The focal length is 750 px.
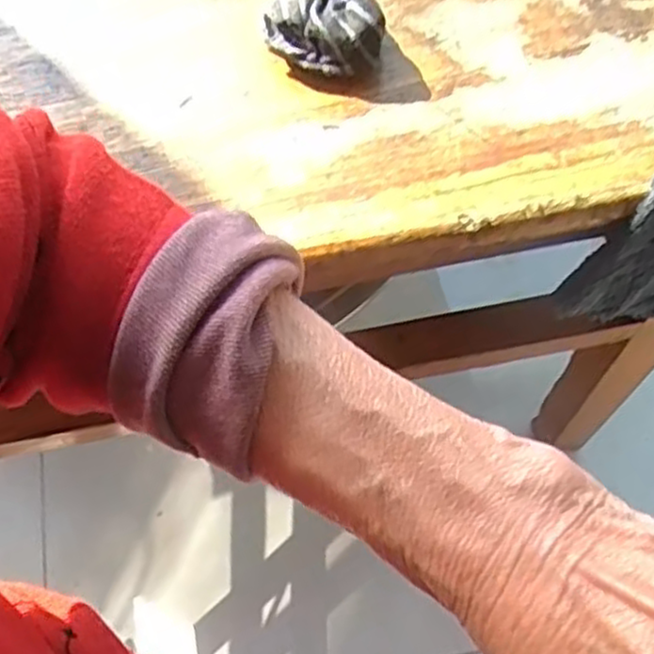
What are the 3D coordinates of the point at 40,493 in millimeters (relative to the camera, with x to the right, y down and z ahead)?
(-300, 175, 769)

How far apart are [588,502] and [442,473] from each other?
0.04 meters

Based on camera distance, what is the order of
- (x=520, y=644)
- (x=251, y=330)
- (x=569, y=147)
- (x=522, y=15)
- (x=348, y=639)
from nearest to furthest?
(x=520, y=644) < (x=251, y=330) < (x=569, y=147) < (x=522, y=15) < (x=348, y=639)

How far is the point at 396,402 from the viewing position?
0.22m

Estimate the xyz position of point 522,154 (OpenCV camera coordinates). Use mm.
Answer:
(98, -86, 385)

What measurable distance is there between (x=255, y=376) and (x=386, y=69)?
26.7cm

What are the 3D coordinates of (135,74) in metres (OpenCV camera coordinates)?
(-0.107, -0.140, 0.419)

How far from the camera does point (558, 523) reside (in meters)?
0.20

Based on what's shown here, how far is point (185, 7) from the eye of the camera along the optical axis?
17.34 inches

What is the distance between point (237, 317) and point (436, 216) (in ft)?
0.60

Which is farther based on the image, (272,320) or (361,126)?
(361,126)

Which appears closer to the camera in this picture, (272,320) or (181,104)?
(272,320)

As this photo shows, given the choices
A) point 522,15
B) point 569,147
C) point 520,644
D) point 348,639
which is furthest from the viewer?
point 348,639

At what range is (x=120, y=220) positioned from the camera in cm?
22.2

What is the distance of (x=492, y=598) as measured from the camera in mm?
195

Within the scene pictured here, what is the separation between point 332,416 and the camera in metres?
0.21

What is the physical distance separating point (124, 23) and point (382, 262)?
21.2cm

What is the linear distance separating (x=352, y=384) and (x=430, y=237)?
0.17 meters

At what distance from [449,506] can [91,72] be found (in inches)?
12.91

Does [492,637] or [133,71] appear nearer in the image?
[492,637]

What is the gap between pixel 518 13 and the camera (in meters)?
0.44

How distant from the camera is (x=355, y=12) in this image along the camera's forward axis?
39.6 cm

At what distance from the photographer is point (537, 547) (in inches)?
7.68
